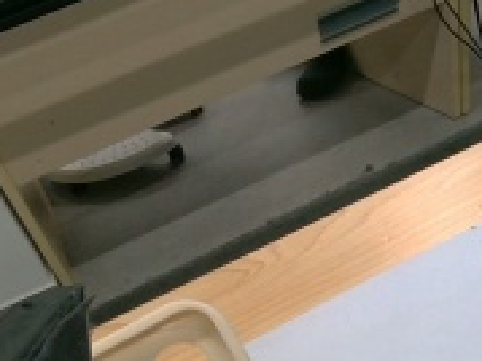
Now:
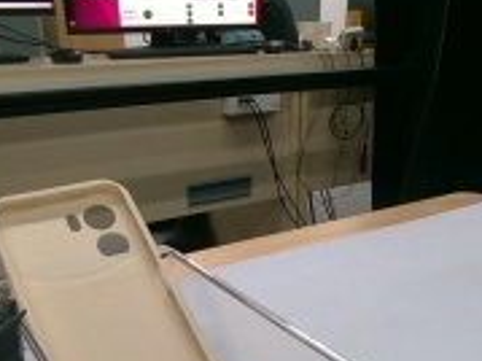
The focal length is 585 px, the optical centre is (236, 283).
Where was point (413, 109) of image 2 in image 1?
out of view
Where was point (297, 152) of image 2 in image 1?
out of view
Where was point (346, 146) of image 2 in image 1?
out of view
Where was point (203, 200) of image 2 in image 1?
[339, 32]
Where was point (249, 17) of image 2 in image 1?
out of view
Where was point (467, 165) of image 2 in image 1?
out of view
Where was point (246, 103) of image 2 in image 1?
out of view
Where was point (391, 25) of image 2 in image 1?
out of view
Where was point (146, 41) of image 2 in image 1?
out of view
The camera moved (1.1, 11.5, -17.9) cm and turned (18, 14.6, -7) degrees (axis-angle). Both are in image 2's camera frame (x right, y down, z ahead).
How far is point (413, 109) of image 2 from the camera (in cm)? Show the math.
Same point in image 1: out of view, so can't triangulate
Depth ≈ 156.1 cm
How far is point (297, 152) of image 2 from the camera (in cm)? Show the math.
Same point in image 1: out of view, so can't triangulate
Depth ≈ 180.0 cm
